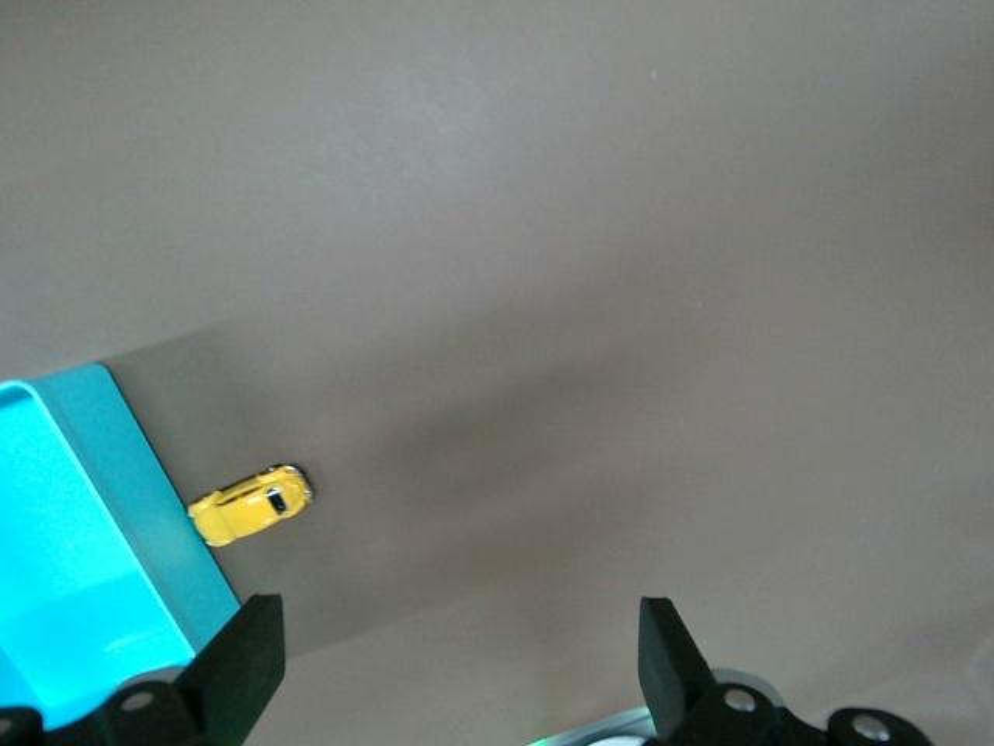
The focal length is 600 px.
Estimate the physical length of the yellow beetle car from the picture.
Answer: About 10.6 centimetres, I think.
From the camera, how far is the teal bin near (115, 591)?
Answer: The camera is 56.4 centimetres from the teal bin near (115, 591).
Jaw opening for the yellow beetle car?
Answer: It measures about 4.6 centimetres.
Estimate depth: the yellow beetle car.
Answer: Roughly 51.9 centimetres from the viewpoint.
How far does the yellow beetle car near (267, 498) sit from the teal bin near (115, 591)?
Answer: Just about 19.5 centimetres.
